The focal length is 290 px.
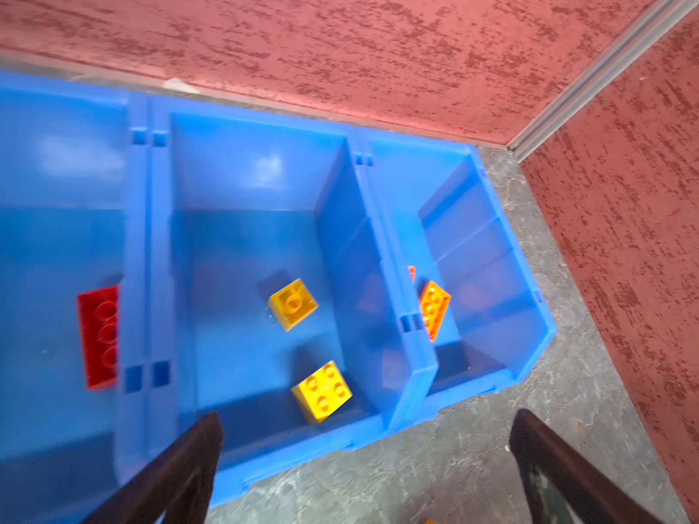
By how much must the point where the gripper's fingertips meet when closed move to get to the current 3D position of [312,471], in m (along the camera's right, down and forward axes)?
(-0.035, 0.112, 0.153)

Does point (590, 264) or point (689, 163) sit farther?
point (590, 264)

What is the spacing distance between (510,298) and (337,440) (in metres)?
0.204

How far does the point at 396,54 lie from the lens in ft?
1.300

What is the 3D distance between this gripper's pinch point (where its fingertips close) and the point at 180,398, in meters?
0.111

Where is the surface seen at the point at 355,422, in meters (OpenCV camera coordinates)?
(0.005, 0.113, 0.224)

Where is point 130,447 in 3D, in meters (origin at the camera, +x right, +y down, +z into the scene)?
(-0.093, 0.074, 0.133)

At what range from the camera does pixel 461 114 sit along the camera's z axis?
521 mm

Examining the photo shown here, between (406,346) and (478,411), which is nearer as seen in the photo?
(406,346)

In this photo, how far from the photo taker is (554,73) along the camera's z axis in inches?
18.93

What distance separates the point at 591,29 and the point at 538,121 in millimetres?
163

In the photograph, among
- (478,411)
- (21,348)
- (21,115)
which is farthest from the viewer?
(478,411)

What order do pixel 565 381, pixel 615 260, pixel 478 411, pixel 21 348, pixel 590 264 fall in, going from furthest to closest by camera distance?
pixel 590 264 > pixel 615 260 > pixel 565 381 > pixel 478 411 > pixel 21 348

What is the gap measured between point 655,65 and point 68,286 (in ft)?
2.546

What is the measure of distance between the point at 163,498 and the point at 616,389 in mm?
577

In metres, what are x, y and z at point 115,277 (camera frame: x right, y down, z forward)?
(-0.189, 0.011, 0.251)

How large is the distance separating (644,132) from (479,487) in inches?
21.75

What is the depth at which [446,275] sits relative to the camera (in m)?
0.367

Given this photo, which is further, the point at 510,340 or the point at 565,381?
the point at 565,381

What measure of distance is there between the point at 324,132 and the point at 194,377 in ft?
0.684

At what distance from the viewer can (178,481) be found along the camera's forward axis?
77mm

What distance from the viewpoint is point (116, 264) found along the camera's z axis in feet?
0.838

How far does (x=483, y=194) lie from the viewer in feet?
1.010

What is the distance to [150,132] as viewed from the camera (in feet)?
0.637

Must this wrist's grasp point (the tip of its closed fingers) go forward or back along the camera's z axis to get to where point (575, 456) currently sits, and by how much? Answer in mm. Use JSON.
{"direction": "back", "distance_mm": 25}

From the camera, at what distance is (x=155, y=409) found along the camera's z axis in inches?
5.54

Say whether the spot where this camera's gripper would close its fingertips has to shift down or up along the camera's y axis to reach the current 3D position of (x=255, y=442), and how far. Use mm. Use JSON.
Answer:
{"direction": "down", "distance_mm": 83}
